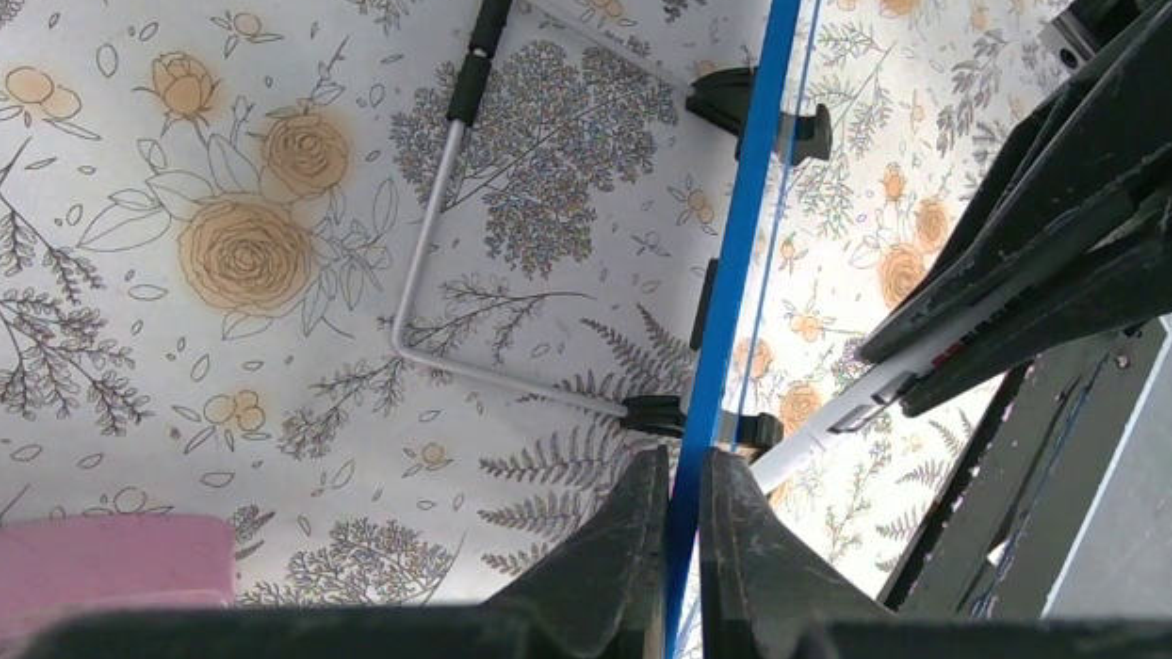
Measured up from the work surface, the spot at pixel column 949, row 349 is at 0.185 m.
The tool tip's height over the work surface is 0.184 m.
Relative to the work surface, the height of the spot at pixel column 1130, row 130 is 0.233 m.
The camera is 0.307 m above the work surface.
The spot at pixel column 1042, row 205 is 0.215 m above the work surface.
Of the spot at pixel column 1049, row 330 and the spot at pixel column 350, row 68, the spot at pixel column 1049, row 330 is higher.
